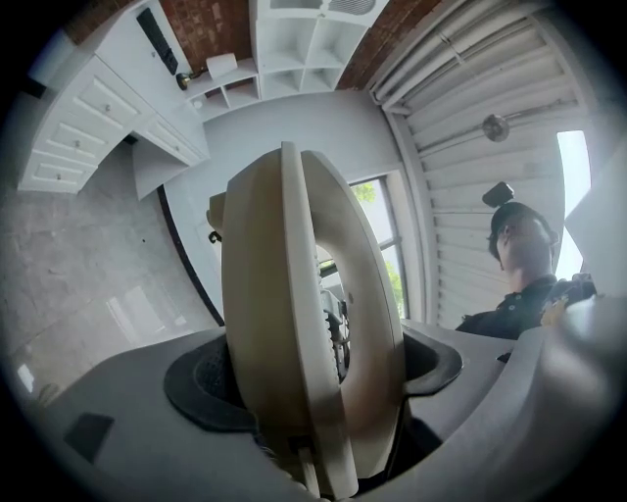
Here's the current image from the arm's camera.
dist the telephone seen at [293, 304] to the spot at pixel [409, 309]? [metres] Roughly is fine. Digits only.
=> 2.91
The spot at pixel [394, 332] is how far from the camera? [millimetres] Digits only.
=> 62
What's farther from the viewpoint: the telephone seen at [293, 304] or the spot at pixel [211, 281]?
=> spot at pixel [211, 281]
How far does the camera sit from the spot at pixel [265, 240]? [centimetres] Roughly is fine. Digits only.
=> 6
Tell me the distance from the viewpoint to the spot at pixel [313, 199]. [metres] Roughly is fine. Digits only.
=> 0.08
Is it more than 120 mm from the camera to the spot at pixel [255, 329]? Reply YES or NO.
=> NO
